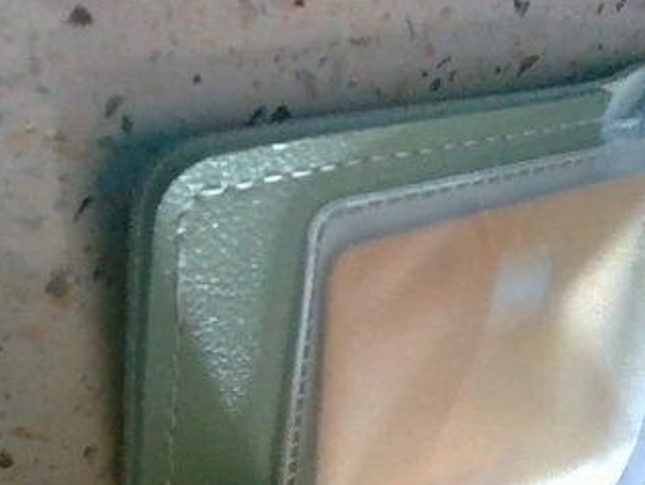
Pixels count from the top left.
Q1. Depth reading at the spot at (420, 117)?
A. 0.17 meters
B. 0.04 meters
C. 0.02 meters
D. 0.08 meters
A1. D

Q2. Estimate depth: the spot at (363, 232).
A. 0.02 meters
B. 0.04 meters
C. 0.08 meters
A2. C

Q3. Camera-to-spot at (398, 324) range?
A. 0.09 meters
B. 0.19 meters
A3. A

Q4. In this photo, does the spot at (412, 39) lie less than 0.2 meters from the point the shot was taken from?
A. Yes
B. No
A4. A

